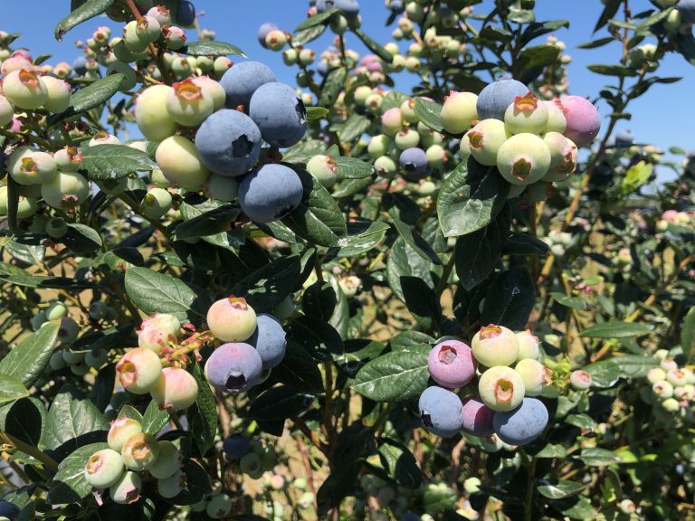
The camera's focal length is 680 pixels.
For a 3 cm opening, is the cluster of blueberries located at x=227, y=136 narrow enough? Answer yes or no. no
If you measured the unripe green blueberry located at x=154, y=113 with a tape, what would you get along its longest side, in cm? 1.4 cm
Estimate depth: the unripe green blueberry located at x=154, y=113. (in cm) 16.7 cm
